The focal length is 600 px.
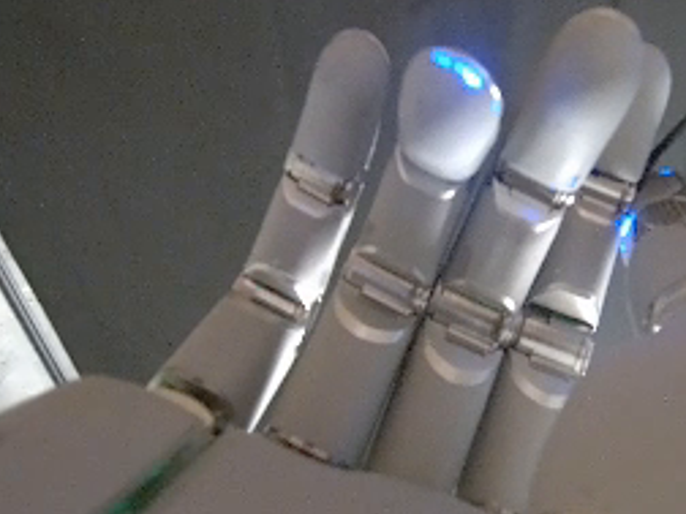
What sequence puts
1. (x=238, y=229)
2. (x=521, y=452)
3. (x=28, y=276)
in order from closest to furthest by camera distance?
(x=521, y=452)
(x=238, y=229)
(x=28, y=276)

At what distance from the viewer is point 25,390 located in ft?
2.95

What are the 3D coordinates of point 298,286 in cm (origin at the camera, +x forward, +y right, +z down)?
(12.3, -0.8, 0.6)

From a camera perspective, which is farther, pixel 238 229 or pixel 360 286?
pixel 238 229

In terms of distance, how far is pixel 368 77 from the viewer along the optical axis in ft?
0.40

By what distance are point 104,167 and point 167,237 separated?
86 mm

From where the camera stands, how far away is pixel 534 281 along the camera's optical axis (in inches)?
4.66

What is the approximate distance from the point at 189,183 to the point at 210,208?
0.098ft

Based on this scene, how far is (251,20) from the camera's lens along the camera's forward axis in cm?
56.9

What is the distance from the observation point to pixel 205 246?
0.70 meters

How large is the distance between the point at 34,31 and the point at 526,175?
0.62 metres

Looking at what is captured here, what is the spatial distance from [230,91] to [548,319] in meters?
0.53

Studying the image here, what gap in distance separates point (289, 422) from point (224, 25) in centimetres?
52.0

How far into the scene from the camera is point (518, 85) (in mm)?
527

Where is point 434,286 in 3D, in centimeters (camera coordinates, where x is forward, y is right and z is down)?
(12.0, 1.9, 0.6)

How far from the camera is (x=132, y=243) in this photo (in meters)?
0.73

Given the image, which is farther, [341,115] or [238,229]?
[238,229]

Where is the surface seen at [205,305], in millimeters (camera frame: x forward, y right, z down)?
(750, -155, 58)

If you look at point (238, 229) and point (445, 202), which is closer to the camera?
point (445, 202)

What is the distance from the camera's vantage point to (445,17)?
52.1 centimetres

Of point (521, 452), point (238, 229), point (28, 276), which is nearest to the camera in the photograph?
point (521, 452)

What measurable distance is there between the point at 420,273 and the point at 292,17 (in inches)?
18.93

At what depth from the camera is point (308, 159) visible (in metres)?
0.13
